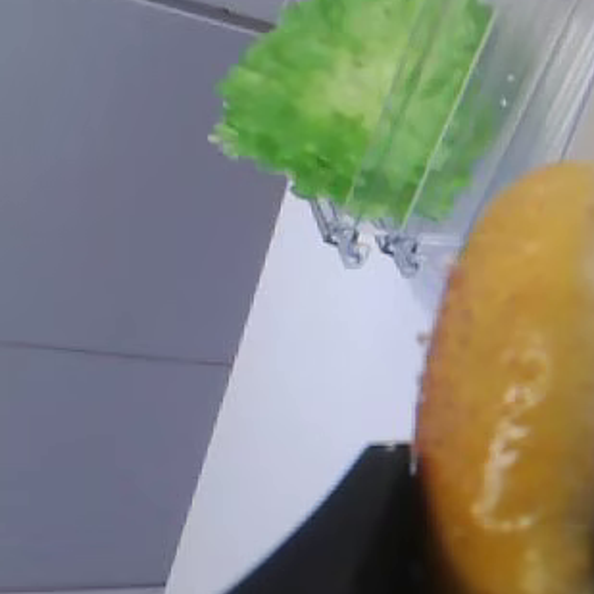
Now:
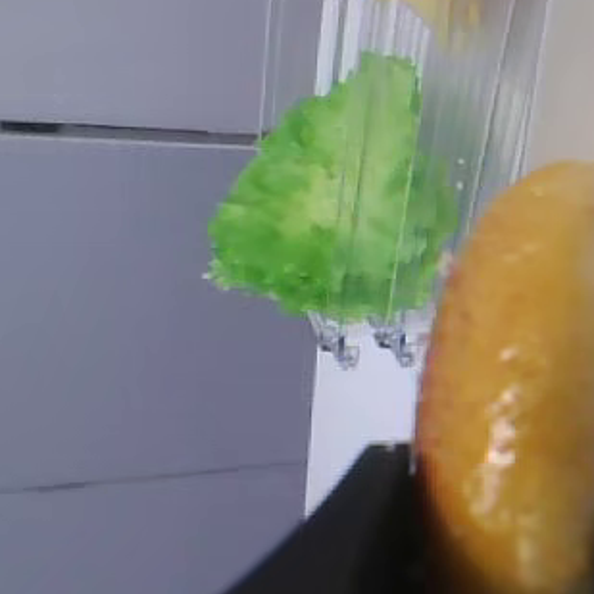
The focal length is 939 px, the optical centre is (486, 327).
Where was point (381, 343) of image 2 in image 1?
[384, 247]
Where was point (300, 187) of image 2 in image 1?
[323, 68]
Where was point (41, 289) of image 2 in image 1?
out of view
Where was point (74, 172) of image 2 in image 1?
[27, 5]
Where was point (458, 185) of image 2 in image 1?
[503, 102]
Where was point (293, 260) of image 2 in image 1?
[313, 141]
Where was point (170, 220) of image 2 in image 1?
[120, 80]
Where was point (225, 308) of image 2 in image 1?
[160, 187]
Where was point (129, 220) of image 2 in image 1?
[77, 71]
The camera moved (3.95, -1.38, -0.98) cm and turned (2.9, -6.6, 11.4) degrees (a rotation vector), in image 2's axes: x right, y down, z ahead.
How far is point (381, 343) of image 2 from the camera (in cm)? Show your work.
Match in image 1: (384, 247)
Lens distortion: small
Without the rotation = (384, 247) rotated by (-2.9, 6.6, -11.4) degrees = (483, 306)
Shift in x = 483 − 381 = 102 px
Pixels from centre = 483 − 486 = -3 px
Depth = (focal length × move right − pixels from centre × move ahead) / shift = (939 × 3.95 − (-3) × (-0.98)) / 102 = (3709.05 − 2.94) / 102 = 3706.11 / 102 = 36.3 cm
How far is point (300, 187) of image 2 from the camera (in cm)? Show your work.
Match in image 1: (323, 68)
Lens distortion: small
Without the rotation = (323, 68) rotated by (-2.9, 6.6, -11.4) degrees = (392, 147)
Shift in x = 392 − 300 = 92 px
Pixels from centre = 392 − 486 = -94 px
Depth = (focal length × move right − pixels from centre × move ahead) / shift = (939 × 3.95 − (-94) × (-0.98)) / 92 = (3709.05 − 92.12) / 92 = 3616.93 / 92 = 39.3 cm
